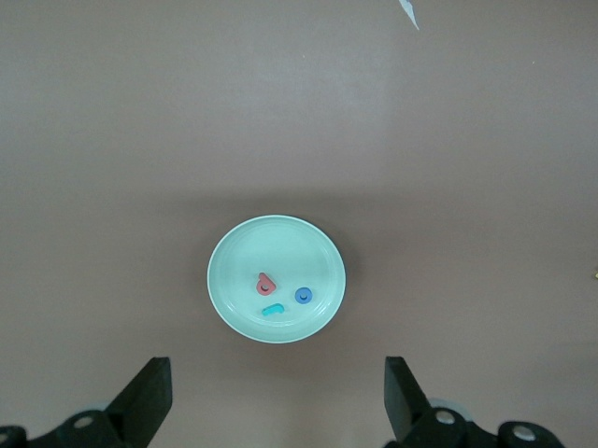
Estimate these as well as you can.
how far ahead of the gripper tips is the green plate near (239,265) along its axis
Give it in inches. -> Approx. 14.6 inches.
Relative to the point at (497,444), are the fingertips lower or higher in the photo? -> Higher.
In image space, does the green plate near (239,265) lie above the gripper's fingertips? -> Yes.
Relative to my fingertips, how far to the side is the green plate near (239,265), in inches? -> 3.2 inches to the left.
